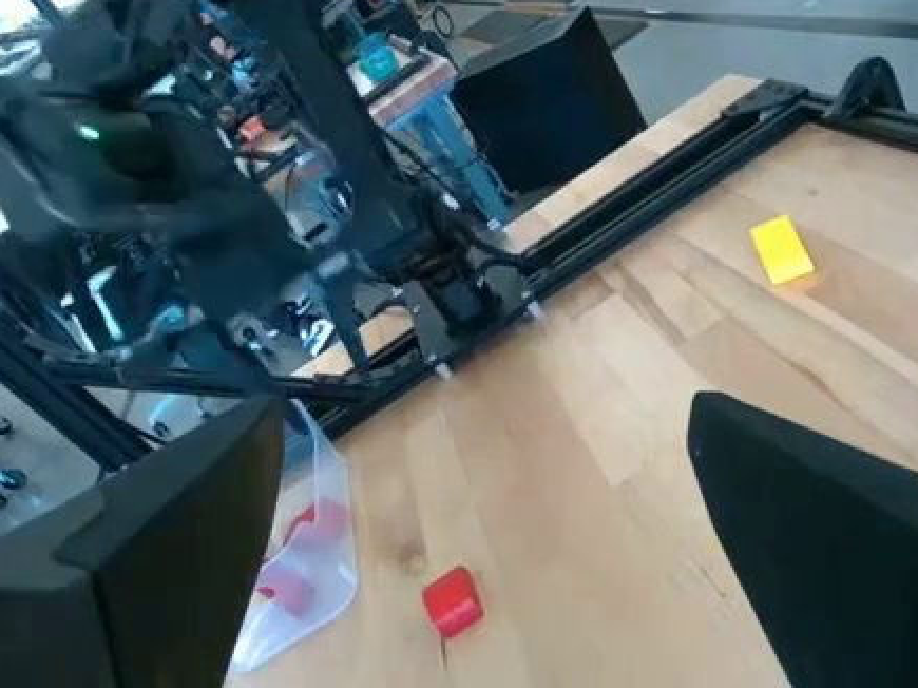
What's the remaining forward stroke to the red block at [452, 604]? (in mm) Roughly is fine. -> 243 mm
Say the move that gets the fingers lined up with the red block at [452, 604]. (in mm) Roughly is fine. -> left 0 mm, then down 277 mm
